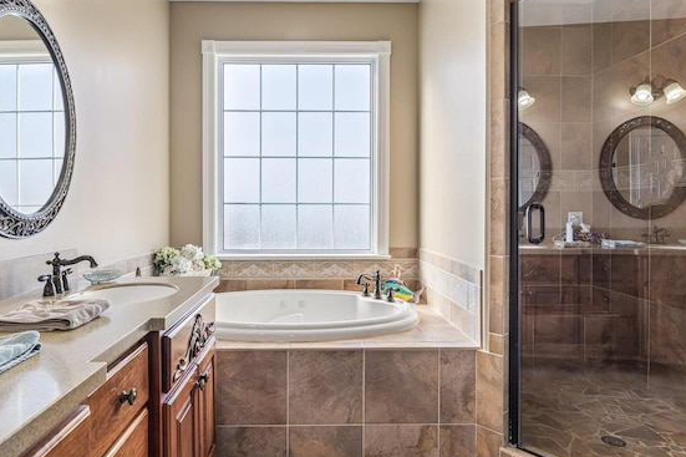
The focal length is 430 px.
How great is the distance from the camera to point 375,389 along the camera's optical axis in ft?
6.67

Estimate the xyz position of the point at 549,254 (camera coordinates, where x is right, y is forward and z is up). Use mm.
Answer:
(919, 1971, -115)

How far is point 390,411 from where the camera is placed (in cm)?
204

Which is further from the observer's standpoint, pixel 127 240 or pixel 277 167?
pixel 277 167

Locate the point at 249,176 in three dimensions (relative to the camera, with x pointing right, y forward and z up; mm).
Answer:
(-710, 3233, 398)

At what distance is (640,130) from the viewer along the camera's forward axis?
5.80ft

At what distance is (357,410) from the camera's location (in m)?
2.02

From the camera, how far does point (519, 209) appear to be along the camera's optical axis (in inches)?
79.2

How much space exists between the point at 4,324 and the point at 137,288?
660mm

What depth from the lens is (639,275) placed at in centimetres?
181

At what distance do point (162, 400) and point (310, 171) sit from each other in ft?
7.52

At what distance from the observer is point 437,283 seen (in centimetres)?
275

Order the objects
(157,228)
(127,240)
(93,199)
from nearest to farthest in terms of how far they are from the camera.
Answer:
1. (93,199)
2. (127,240)
3. (157,228)

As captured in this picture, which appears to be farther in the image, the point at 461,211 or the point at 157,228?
the point at 157,228

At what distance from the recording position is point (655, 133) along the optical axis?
1738mm

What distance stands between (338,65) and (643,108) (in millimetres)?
2060

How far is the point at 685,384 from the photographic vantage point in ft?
5.68

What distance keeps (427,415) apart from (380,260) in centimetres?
130

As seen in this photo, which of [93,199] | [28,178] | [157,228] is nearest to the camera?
[28,178]

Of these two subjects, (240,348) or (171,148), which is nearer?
(240,348)

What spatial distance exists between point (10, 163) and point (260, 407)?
141 centimetres

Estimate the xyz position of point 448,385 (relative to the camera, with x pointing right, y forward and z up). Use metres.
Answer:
(0.49, 2.07, -0.74)

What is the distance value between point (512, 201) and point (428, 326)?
2.74 ft
